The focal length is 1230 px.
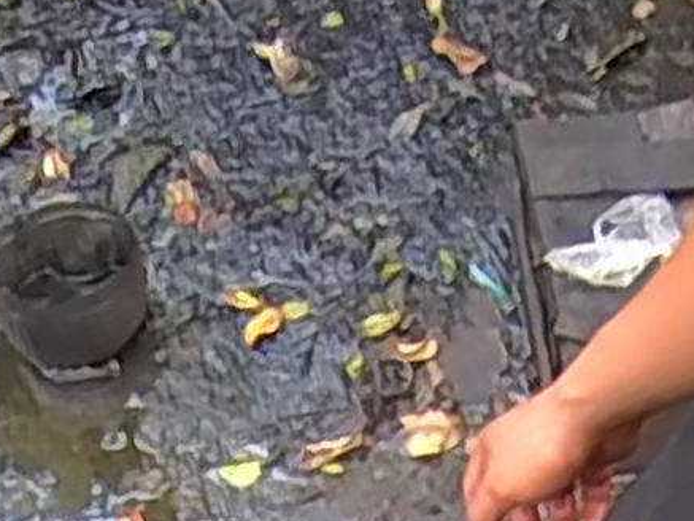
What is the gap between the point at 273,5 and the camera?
2130mm

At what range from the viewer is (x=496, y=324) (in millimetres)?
1673

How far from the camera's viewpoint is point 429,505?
1.528 metres

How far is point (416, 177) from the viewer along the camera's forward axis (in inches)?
73.74

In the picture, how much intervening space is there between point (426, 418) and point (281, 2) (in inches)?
34.34

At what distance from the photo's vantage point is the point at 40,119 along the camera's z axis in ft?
6.458

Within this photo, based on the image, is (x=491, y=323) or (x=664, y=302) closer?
(x=664, y=302)

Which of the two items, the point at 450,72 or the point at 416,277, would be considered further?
the point at 450,72

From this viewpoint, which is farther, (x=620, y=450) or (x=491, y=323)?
(x=491, y=323)

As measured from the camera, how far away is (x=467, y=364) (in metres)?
1.642

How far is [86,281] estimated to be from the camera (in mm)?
1741

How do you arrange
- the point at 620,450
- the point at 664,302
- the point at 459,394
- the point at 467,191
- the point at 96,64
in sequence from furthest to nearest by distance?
the point at 96,64, the point at 467,191, the point at 459,394, the point at 620,450, the point at 664,302

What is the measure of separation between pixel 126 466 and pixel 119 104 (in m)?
0.666

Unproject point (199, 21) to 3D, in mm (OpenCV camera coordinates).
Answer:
(-255, -413, 2121)

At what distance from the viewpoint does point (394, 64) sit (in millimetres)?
2025

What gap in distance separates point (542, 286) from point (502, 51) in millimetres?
646

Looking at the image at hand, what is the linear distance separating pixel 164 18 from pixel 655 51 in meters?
0.820

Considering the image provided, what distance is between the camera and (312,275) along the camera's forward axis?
1.770 meters

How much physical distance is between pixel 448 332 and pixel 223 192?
16.84 inches

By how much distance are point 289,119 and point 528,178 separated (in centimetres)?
52.5

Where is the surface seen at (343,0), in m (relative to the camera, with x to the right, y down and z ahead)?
(-0.006, -0.446, 2.124)

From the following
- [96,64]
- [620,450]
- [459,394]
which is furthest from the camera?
[96,64]

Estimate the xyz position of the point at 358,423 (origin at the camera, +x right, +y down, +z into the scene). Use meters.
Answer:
(0.014, 0.210, 1.598)
